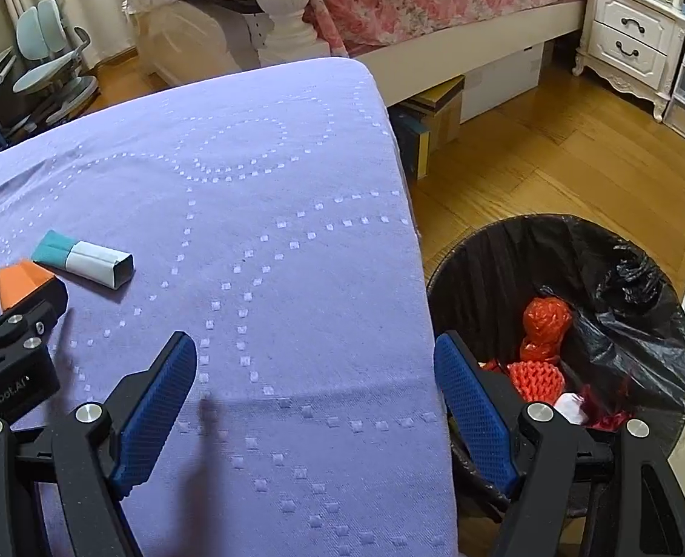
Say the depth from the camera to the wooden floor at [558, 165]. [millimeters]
approx. 1041 millimeters
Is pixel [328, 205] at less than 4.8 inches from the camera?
nope
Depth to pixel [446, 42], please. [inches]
approx. 31.8 inches
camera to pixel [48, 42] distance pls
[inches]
approx. 54.7 inches
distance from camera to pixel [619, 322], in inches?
approx. 11.5 inches
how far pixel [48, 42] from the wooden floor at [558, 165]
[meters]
approx. 2.738 meters
